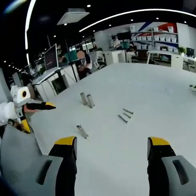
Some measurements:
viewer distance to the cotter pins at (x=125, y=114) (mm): 318
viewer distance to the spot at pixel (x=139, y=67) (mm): 783
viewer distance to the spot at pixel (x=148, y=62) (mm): 2509
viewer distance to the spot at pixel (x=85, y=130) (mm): 300
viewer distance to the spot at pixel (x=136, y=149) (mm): 193
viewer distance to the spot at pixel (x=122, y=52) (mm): 3455
